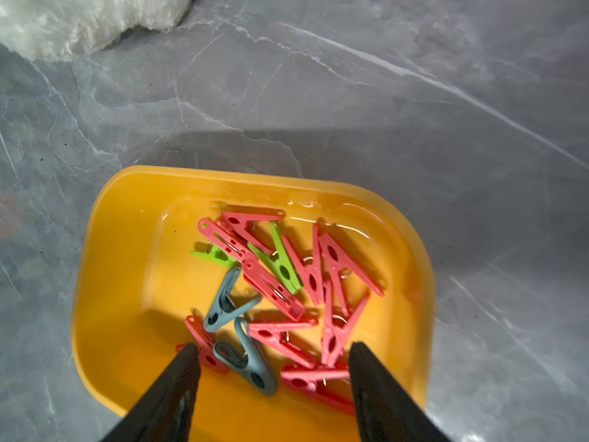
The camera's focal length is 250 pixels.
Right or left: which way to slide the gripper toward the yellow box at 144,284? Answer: Left.
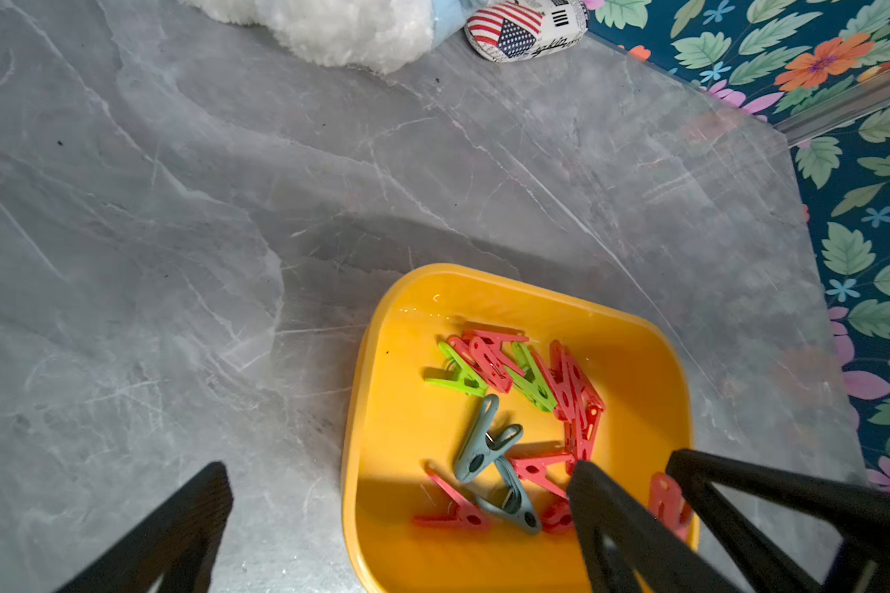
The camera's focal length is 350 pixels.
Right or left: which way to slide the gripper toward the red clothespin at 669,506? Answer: Right.
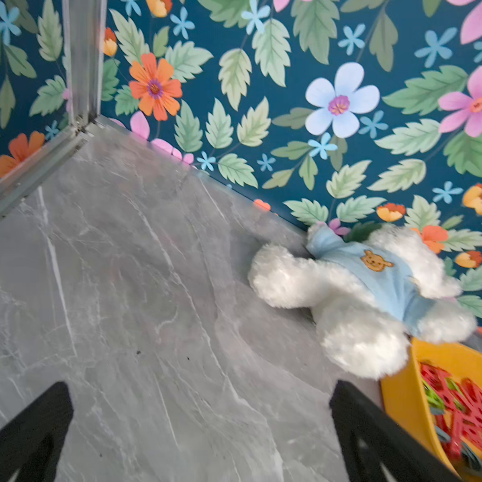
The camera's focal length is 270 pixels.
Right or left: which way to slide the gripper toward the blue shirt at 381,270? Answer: Right.
